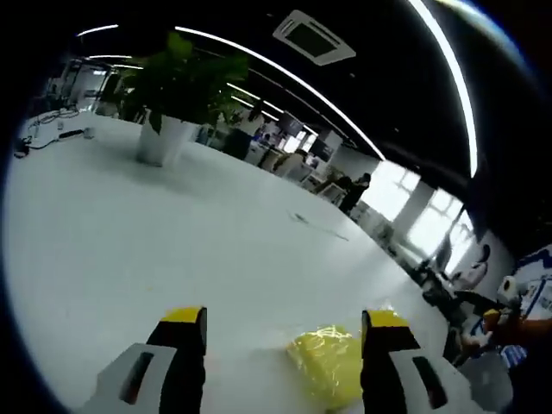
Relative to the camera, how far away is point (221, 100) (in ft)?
1.204

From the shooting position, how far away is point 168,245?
0.198 meters

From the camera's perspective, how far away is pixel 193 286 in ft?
0.572

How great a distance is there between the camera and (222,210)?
13.98 inches

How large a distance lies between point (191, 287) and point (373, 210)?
16.562 feet

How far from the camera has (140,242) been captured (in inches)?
6.65

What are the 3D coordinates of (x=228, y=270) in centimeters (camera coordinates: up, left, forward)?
(-6.3, 7.5, 22.9)

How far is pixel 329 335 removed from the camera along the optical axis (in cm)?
16.2

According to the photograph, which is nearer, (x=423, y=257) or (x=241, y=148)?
(x=241, y=148)

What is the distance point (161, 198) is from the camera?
0.264 meters

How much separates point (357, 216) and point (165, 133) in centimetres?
463.8

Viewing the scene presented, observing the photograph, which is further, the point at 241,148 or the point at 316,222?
the point at 241,148

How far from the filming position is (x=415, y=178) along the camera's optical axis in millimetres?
3905

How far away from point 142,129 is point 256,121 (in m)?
2.405

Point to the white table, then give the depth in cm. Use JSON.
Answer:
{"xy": [129, 250], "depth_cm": 15.0}

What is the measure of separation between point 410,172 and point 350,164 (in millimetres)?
2109

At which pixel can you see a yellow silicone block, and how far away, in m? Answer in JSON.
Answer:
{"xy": [330, 367], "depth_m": 0.124}

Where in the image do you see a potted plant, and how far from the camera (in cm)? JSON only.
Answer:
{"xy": [168, 95], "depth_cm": 25.8}

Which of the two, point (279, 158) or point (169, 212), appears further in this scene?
point (279, 158)

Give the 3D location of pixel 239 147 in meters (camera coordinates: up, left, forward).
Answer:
(1.121, 0.679, 2.488)
